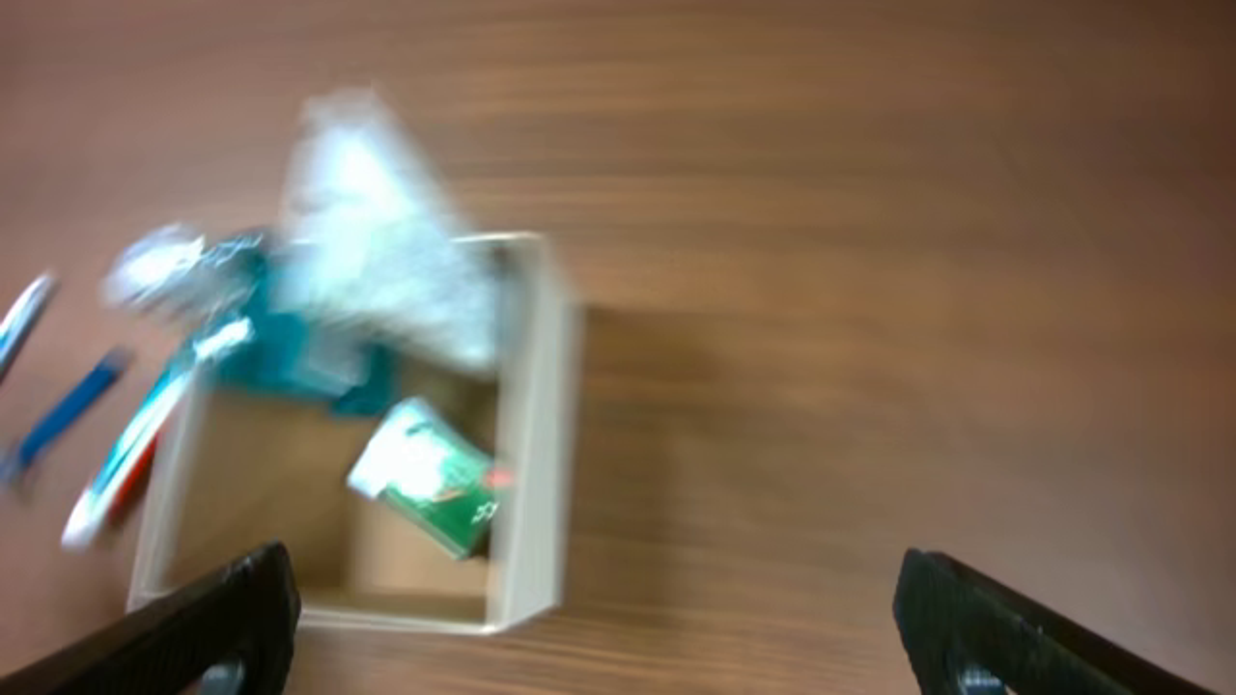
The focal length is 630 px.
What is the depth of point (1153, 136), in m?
0.373
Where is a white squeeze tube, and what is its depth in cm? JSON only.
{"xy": [383, 278], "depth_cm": 23.1}
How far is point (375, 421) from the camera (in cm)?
40.9
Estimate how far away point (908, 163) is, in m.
0.395
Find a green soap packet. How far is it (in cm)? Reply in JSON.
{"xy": [418, 472], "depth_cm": 36.4}
